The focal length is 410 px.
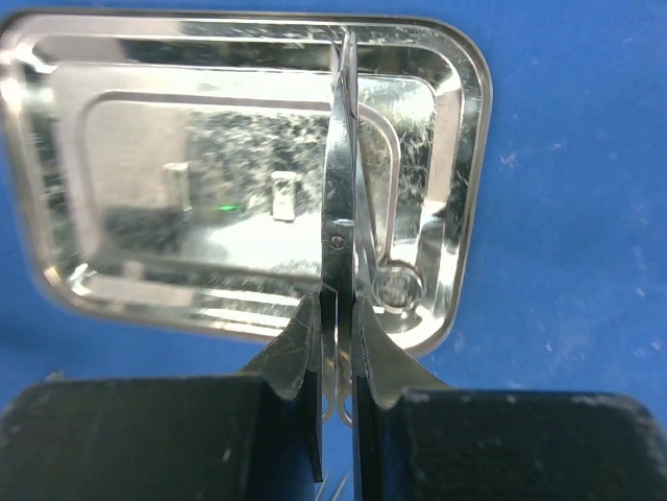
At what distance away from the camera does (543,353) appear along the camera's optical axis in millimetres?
217

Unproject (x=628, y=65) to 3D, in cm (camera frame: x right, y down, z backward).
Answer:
(11.9, -8.0, -16.8)

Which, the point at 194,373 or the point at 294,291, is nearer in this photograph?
the point at 294,291

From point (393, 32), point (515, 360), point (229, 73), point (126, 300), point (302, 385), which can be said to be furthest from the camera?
point (126, 300)

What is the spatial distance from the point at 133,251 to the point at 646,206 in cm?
26.8

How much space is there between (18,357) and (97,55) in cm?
21.9

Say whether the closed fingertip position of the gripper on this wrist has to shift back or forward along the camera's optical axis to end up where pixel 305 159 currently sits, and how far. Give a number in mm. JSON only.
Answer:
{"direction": "forward", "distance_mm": 55}

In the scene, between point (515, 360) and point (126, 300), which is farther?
point (126, 300)

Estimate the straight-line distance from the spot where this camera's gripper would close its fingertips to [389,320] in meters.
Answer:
0.083

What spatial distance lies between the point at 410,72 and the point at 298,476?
17.2cm

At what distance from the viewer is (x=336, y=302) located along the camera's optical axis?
0.448 ft

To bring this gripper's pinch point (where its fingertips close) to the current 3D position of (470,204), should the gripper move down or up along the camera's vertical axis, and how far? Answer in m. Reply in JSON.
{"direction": "up", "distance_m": 0.043}

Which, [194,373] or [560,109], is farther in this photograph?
[194,373]

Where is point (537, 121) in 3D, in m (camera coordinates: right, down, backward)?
(0.087, -0.060, -0.182)

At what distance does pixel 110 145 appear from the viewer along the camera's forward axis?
0.219 meters

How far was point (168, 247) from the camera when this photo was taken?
0.235 m

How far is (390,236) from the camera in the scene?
211mm

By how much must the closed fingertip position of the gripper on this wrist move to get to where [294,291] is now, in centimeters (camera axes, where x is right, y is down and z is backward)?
(-2.5, 0.2, -8.2)

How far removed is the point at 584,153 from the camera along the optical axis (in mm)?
183

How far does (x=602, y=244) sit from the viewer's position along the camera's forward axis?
19.5cm

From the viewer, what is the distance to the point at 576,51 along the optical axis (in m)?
0.170

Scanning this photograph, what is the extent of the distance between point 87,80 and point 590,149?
0.248 meters

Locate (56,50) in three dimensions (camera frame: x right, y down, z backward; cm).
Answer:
(-14.5, -10.5, -20.6)

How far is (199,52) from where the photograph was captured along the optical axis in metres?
0.195

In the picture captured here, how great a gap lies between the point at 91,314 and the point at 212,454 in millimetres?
272

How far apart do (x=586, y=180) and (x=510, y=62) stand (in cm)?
6.4

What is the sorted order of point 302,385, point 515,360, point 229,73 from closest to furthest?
1. point 302,385
2. point 229,73
3. point 515,360
